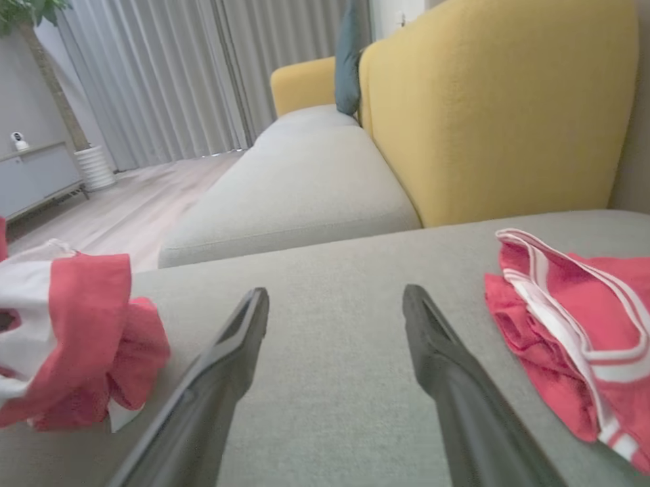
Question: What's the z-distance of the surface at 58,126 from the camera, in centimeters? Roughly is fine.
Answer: roughly 310 cm

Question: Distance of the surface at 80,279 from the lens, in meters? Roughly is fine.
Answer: roughly 0.19 m

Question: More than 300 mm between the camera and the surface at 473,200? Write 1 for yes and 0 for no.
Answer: 1

